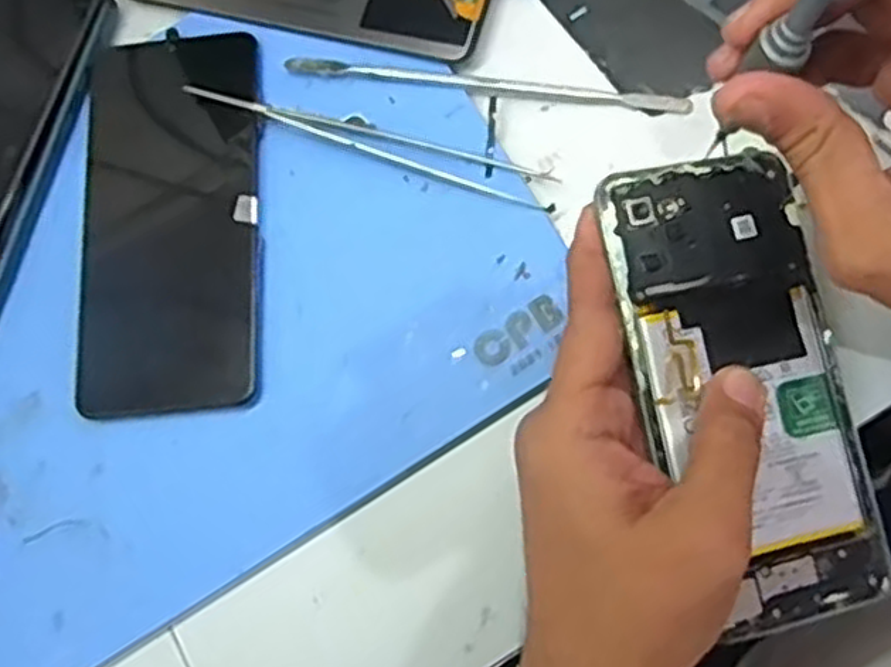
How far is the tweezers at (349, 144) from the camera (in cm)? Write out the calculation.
Opposite edges: (187, 84), (553, 212)
Physical span across the line of sight ≈ 15.8 cm
Span in pixels = √((553 − 187)² + (212 − 84)²) = 388 px
Focal length ≈ 910 px
Depth = focal length × physical span / span in pixels = 910 × 15.8 / 388 = 37.1 cm
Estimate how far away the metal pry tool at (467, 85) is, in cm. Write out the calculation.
Opposite edges: (284, 65), (694, 109)
Physical span across the line of sight ≈ 17.2 cm
Span in pixels = √((694 − 284)² + (109 − 65)²) = 412 px
Depth = focal length × physical span / span in pixels = 910 × 17.2 / 412 = 38.0 cm
